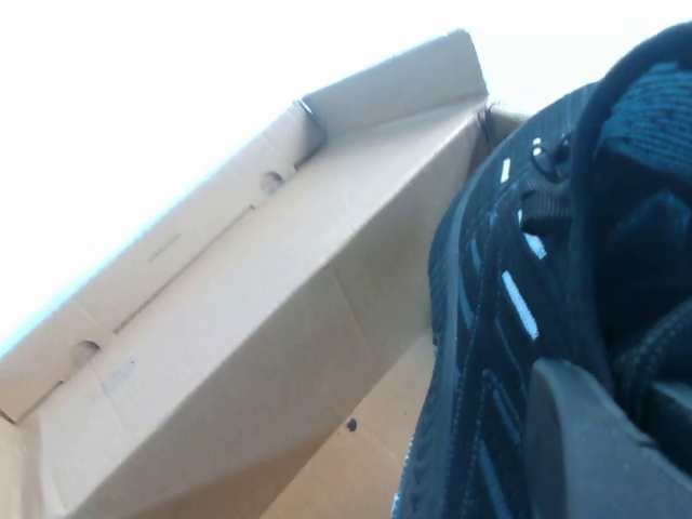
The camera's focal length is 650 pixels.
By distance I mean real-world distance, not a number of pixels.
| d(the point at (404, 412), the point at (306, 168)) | 210 millimeters |
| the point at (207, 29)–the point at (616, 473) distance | 447 millimeters |
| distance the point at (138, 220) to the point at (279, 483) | 226 millimeters |
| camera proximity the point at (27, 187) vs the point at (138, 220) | the point at (27, 187) |
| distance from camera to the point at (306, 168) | 502 millimeters |
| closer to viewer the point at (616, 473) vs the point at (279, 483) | the point at (616, 473) |
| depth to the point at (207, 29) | 461 millimeters |
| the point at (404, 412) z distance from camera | 385 millimeters |
